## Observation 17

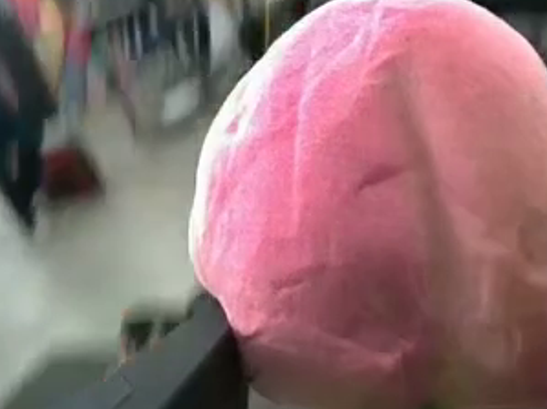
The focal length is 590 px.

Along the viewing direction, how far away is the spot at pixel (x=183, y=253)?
9.1 ft.
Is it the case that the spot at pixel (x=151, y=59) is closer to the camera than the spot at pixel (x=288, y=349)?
No.
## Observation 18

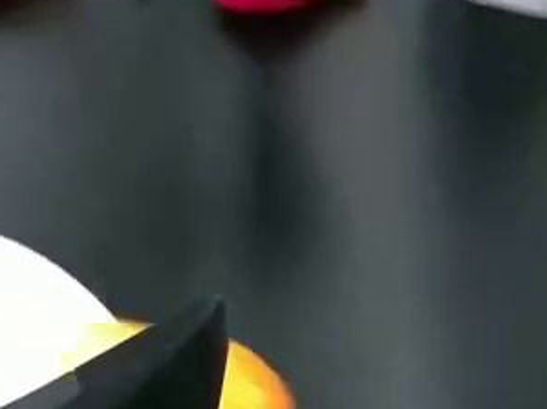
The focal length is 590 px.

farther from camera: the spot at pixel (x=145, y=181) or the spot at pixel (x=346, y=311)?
The spot at pixel (x=145, y=181).
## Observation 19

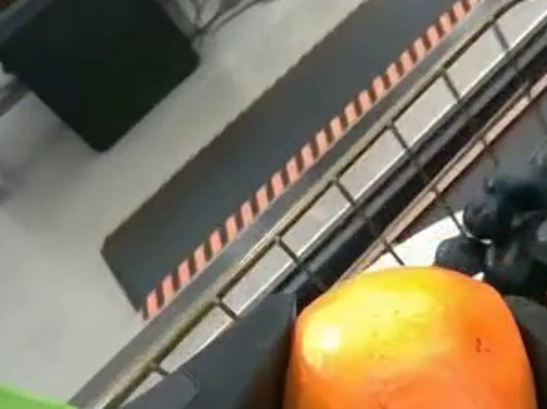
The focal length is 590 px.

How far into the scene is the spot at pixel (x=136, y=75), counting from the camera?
8.3 ft.
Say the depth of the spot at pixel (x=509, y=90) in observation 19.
1.2 ft.
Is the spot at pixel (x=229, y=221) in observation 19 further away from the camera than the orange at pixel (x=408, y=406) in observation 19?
Yes.
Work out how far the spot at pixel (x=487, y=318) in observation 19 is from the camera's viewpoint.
0.3 ft.
